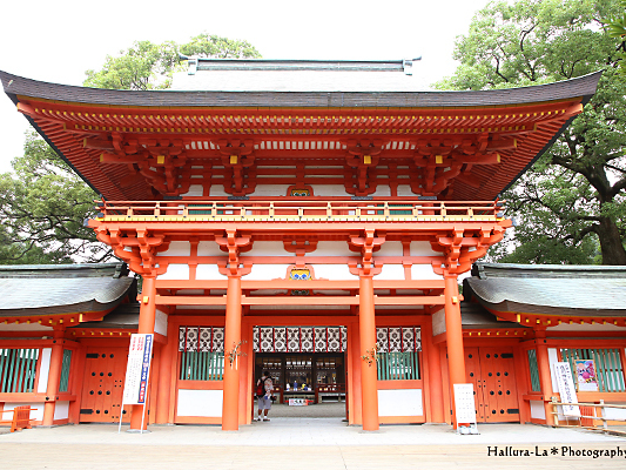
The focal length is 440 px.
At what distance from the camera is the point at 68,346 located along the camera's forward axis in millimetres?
11264

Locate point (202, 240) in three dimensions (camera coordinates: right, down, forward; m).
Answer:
(-2.68, 0.13, 10.66)

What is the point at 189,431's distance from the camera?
988 cm

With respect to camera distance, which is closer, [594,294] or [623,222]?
[594,294]

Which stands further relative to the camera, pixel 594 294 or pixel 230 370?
pixel 594 294

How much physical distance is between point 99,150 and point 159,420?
693cm

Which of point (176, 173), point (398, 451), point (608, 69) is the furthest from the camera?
point (608, 69)

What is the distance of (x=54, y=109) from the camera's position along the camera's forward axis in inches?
367

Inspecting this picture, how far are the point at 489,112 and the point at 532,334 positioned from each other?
18.9ft

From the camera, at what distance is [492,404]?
11.9 meters

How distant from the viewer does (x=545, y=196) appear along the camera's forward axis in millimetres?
20682

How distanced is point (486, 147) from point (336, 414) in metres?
10.9

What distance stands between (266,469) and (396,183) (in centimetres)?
781

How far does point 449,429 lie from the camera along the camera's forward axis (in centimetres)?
1031

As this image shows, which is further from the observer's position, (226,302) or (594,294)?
(594,294)

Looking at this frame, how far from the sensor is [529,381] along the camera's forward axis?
459 inches

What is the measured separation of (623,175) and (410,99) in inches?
698

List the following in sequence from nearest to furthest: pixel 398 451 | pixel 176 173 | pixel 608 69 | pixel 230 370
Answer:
1. pixel 398 451
2. pixel 230 370
3. pixel 176 173
4. pixel 608 69

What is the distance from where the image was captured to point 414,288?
1066cm

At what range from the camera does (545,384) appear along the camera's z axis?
1098 centimetres

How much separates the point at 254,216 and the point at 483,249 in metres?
5.45

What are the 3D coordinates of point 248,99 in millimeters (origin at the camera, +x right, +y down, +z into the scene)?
(-1406, -2947, 9586)

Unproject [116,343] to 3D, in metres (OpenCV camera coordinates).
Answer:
(-5.34, 2.96, 11.90)
